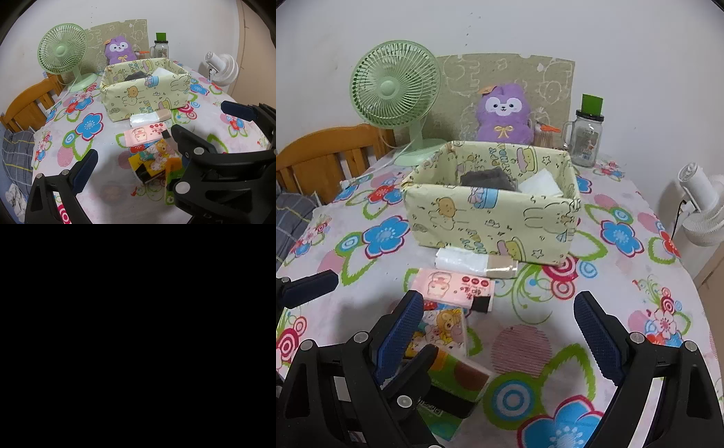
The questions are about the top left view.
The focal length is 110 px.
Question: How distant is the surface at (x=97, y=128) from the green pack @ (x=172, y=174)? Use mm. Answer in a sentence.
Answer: Measured in 3D, the distance from the green pack @ (x=172, y=174) to the surface at (x=97, y=128) is 200 mm.

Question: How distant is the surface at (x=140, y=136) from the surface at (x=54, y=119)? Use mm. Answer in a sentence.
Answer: Measured in 3D, the distance from the surface at (x=54, y=119) to the surface at (x=140, y=136) is 325 mm.

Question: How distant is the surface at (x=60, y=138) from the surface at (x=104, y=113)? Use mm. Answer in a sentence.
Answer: Measured in 3D, the distance from the surface at (x=104, y=113) to the surface at (x=60, y=138) is 150 mm.

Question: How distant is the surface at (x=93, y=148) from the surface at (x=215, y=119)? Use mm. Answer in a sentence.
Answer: Measured in 3D, the distance from the surface at (x=215, y=119) to the surface at (x=93, y=148) is 309 mm.

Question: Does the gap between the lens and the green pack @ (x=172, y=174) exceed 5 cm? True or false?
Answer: true

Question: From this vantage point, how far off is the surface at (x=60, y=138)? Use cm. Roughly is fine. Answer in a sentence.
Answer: In camera coordinates, the surface at (x=60, y=138) has a depth of 23 cm.

